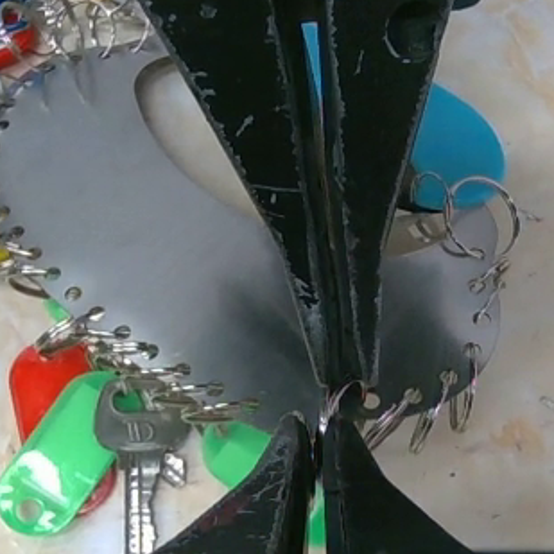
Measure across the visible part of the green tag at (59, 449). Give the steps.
Actual size ~ 2.2 cm
Opposite edges: (34, 432), (101, 478)
Apparent size = sqrt((101 - 34)**2 + (478 - 432)**2) = 81 px
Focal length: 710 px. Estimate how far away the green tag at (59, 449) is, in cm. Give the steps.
Distance = focal length * actual size / apparent size = 710 * 2.2 / 81 = 19.3 cm
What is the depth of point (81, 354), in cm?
19.4
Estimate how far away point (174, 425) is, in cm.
19.5
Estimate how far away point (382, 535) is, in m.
0.085
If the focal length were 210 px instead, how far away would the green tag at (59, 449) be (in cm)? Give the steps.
Distance = focal length * actual size / apparent size = 210 * 2.2 / 81 = 5.7 cm
